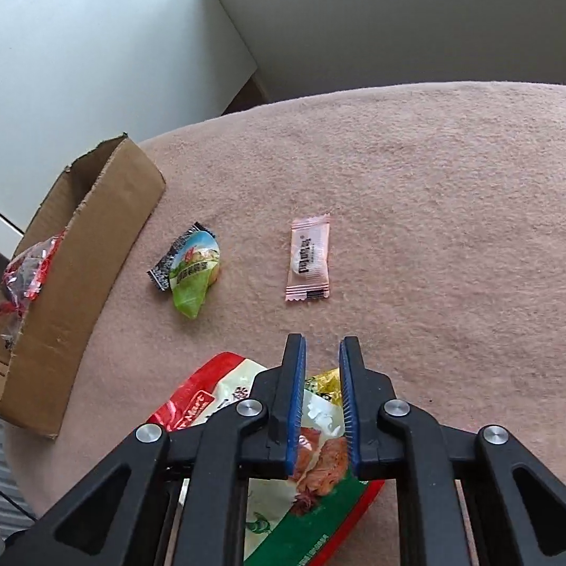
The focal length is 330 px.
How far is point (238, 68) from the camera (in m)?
0.632
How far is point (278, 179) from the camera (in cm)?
21.0
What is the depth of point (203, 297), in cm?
16.4
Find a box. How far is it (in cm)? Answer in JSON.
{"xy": [105, 197], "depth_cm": 20.6}
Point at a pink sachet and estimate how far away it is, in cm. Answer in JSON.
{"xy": [310, 232], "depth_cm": 17.2}
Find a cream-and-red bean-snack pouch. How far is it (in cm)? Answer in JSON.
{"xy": [298, 518], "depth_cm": 8.4}
